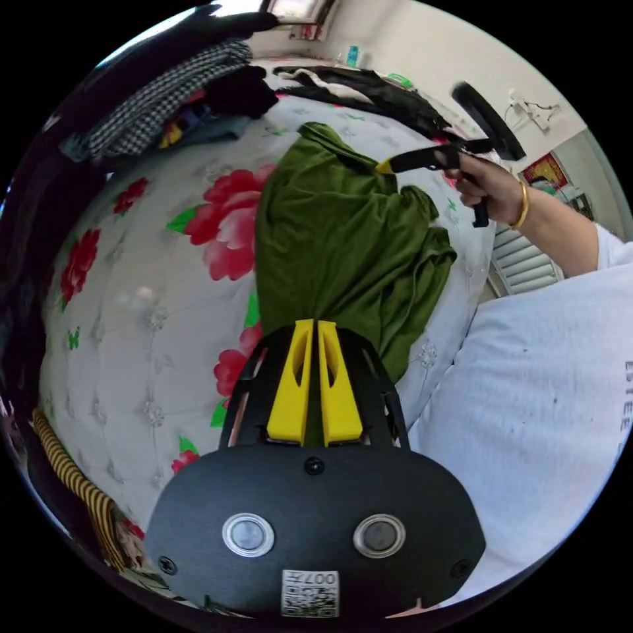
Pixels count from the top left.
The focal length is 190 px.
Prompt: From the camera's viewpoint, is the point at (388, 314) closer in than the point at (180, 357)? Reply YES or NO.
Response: NO

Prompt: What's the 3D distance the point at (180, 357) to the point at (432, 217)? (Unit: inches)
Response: 16.8 inches

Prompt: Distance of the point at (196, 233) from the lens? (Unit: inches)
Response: 7.4 inches

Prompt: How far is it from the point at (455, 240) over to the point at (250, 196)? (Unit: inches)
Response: 13.9 inches

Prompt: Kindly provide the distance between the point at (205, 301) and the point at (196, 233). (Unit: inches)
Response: 3.7 inches

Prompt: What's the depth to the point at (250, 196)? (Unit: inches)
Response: 8.1 inches

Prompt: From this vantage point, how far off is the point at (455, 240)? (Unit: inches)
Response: 10.6 inches

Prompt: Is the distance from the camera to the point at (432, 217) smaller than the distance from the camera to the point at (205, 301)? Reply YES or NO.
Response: NO

